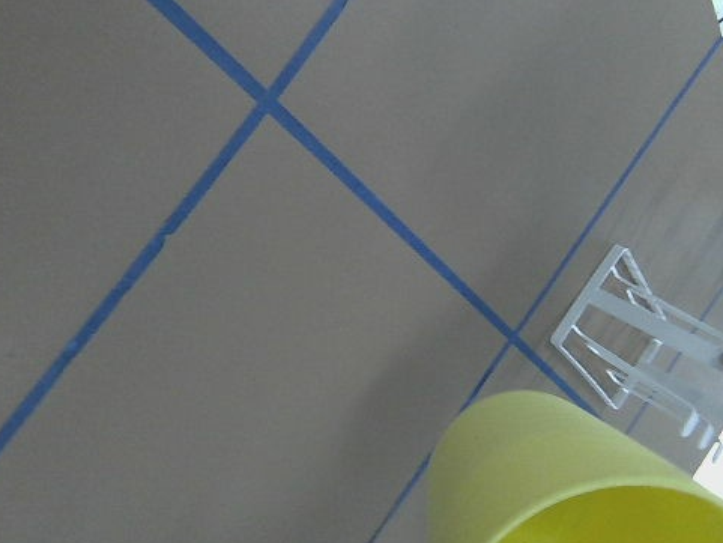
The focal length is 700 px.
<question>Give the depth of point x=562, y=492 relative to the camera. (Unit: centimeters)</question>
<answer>15.2 cm</answer>
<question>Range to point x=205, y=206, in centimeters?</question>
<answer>43.5 cm</answer>
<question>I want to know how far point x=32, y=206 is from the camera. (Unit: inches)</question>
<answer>14.7 in</answer>
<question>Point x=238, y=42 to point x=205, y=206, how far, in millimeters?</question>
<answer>101 mm</answer>
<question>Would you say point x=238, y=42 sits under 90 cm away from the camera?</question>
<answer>Yep</answer>
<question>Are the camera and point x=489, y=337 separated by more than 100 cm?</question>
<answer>Nope</answer>
